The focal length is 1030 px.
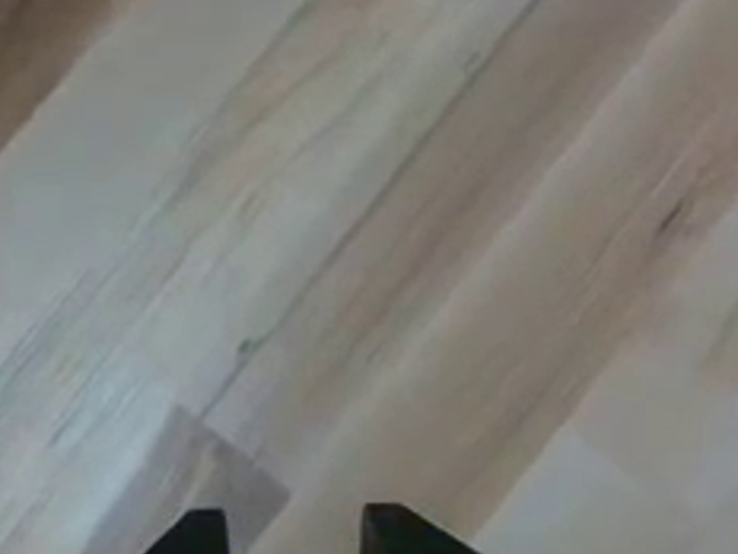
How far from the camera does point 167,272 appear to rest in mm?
293

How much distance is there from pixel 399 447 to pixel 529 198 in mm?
79

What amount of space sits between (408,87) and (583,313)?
82 millimetres

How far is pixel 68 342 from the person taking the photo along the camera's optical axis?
286 millimetres

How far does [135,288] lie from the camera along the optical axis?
0.291 meters

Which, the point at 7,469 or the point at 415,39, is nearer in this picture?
the point at 7,469

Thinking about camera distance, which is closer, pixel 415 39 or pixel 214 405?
pixel 214 405

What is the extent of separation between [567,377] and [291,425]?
0.247ft

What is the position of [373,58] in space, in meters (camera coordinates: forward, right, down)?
(0.314, 0.000, -0.063)

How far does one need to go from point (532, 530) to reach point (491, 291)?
0.215 ft

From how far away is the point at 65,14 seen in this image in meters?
0.317

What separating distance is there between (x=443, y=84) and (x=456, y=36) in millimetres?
16

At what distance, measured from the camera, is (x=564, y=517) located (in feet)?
0.906

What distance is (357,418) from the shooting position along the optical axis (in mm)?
282

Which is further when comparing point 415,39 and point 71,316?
point 415,39

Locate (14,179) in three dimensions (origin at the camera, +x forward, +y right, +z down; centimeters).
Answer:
(30.0, -10.6, -2.9)

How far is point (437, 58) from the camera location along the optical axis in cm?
31.4

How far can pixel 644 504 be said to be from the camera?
27.8 centimetres

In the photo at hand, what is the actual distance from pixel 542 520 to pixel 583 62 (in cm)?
13.1

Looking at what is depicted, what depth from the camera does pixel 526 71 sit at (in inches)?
12.35

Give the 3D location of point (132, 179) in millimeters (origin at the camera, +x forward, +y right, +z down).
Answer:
(301, -70, -29)
